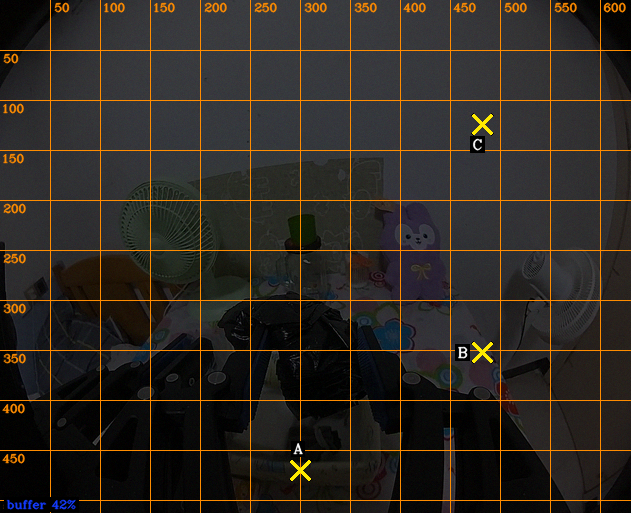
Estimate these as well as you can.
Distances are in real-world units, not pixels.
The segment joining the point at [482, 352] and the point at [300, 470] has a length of 35.6cm.
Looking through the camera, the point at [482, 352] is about 33.2cm away.
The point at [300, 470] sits 15.5cm from the camera.
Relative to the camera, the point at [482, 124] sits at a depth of 40.0cm.
